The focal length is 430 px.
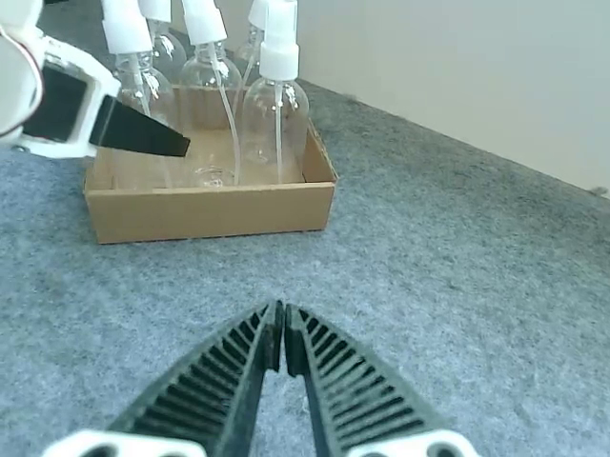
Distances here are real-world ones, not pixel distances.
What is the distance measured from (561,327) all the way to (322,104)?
323 millimetres

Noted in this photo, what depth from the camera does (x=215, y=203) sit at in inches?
10.64

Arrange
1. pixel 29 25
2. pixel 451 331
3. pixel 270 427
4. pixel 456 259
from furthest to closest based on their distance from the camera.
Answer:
pixel 456 259 → pixel 451 331 → pixel 270 427 → pixel 29 25

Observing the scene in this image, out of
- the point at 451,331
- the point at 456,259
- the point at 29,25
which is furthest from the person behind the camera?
the point at 456,259

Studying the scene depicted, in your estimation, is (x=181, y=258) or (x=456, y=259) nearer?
(x=181, y=258)

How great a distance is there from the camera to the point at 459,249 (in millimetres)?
318

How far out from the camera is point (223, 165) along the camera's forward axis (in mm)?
359

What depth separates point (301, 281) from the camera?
0.901ft

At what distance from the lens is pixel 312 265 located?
0.940 feet

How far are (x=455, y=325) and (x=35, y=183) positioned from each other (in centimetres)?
30.6

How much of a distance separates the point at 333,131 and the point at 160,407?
374mm

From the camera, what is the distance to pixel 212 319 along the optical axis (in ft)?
0.799

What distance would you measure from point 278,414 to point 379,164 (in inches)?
9.91

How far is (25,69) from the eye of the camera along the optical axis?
162mm

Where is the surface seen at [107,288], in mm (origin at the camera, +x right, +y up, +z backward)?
(-121, -35, -250)

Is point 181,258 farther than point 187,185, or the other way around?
point 187,185

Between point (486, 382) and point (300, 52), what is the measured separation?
42.3 centimetres

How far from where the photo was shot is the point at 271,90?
0.838 ft

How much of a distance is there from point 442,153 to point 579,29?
147 mm

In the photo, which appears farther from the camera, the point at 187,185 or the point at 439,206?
the point at 439,206

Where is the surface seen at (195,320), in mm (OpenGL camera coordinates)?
(-67, -51, -242)

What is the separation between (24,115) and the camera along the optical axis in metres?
0.170

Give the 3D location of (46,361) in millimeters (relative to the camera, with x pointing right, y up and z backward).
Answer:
(-133, -65, -212)
